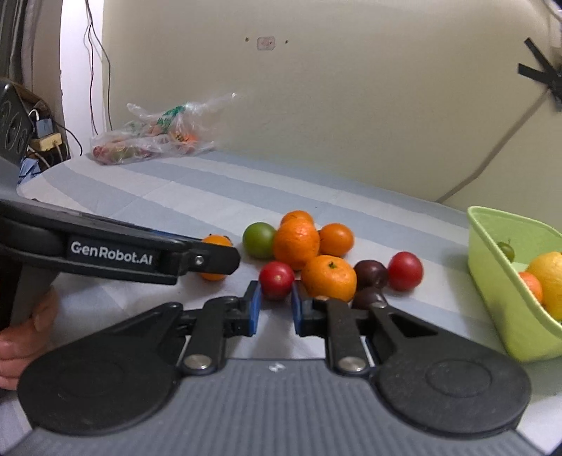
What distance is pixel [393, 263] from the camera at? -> About 18 cm
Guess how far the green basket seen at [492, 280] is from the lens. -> About 15 cm
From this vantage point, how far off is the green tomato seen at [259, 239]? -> About 20 cm
